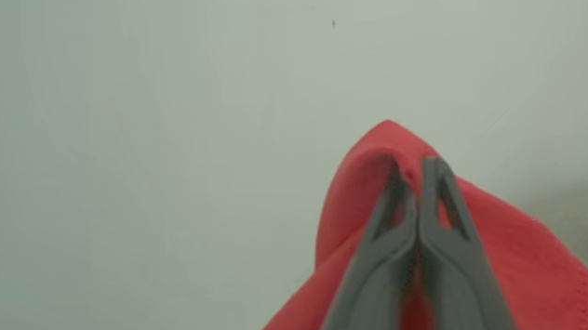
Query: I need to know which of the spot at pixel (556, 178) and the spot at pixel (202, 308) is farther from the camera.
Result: the spot at pixel (556, 178)
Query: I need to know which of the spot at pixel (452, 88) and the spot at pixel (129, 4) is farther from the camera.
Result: the spot at pixel (452, 88)
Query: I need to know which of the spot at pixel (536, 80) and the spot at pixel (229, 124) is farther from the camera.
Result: the spot at pixel (536, 80)
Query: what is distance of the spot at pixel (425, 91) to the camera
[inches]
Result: about 25.9 in
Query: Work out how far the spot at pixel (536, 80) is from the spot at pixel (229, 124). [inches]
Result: about 20.4 in
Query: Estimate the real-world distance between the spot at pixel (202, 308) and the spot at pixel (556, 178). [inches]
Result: about 26.8 in
